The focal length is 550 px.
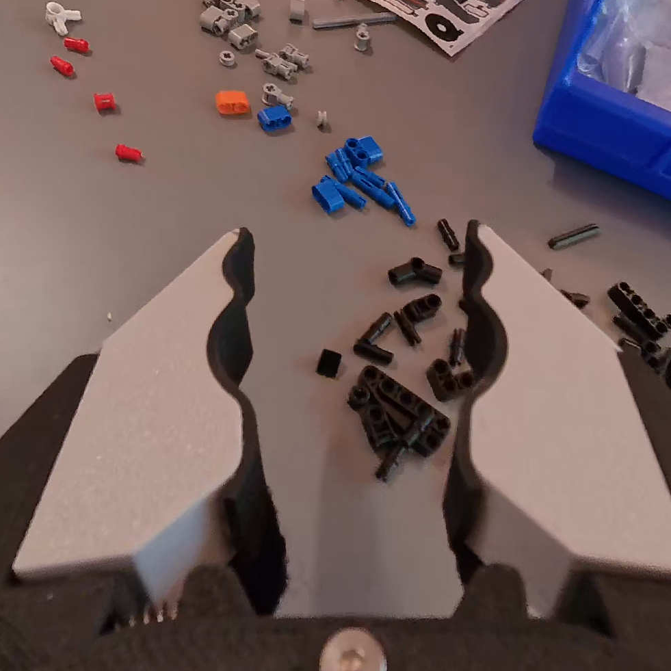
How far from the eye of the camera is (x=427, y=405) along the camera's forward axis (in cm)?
20.9

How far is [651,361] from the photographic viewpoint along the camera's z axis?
0.238 meters

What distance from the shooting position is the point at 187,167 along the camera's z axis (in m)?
0.248

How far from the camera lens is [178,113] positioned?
26.1cm

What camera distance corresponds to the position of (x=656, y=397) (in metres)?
0.083

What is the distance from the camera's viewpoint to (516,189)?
27.7 centimetres

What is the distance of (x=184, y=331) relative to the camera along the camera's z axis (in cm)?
9.6
